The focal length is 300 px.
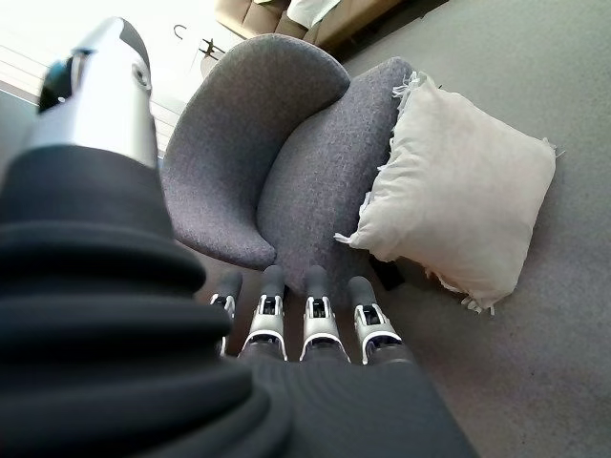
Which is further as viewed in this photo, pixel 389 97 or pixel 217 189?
pixel 217 189

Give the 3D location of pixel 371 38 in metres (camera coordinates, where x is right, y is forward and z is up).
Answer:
(0.506, 1.730, 0.987)

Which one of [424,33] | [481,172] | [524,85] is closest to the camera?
[481,172]

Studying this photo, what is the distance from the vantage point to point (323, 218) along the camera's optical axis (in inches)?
27.90

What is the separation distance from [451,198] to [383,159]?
0.582 feet

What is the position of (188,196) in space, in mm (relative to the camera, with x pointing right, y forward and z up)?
(-326, 1032, 54)

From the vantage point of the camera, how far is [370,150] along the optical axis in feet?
2.295

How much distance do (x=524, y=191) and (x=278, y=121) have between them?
764 millimetres

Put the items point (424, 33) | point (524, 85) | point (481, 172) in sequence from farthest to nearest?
1. point (424, 33)
2. point (524, 85)
3. point (481, 172)

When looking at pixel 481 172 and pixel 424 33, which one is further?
pixel 424 33

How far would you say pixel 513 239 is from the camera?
2.018 ft

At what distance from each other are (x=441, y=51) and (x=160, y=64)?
65.68 inches

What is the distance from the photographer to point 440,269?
26.72 inches

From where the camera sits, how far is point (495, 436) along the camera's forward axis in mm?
621

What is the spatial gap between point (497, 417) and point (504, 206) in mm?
435

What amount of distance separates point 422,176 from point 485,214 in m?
0.142

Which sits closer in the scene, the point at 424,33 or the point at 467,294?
the point at 467,294

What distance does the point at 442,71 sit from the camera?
3.834 feet

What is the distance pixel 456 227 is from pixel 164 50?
2.122 metres

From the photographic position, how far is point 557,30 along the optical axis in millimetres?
845

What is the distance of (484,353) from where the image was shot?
69.2 cm

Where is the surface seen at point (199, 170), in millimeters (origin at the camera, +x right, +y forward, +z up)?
(-314, 1119, 155)

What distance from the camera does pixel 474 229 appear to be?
60.3 cm
